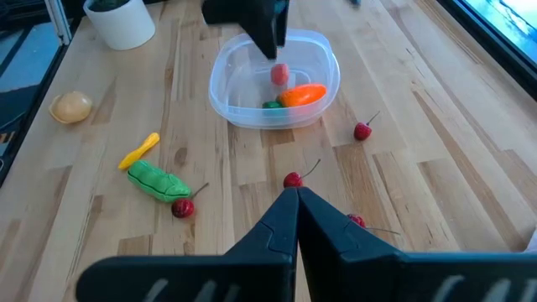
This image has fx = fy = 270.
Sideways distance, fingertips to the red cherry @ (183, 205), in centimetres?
I'd say 11.2 cm to the left.
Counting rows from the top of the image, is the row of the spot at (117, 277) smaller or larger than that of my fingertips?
The row number is larger for the spot at (117, 277).
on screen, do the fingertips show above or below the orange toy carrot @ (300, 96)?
In the photo, the fingertips are below the orange toy carrot @ (300, 96).
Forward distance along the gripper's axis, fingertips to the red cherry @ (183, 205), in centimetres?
Estimated 17.7 cm.
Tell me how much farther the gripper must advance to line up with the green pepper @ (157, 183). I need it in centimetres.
Still 18.7 cm.
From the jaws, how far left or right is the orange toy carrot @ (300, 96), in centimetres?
Just about 2.7 cm to the right.
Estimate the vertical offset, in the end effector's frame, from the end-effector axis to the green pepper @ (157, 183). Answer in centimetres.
Move the gripper 8.8 cm down.
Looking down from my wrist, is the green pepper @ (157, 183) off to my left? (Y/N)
Y
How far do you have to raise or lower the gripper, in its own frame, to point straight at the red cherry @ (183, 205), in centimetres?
You'd move 11.0 cm down.
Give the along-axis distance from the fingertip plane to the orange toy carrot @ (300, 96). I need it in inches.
10.4 in ahead.
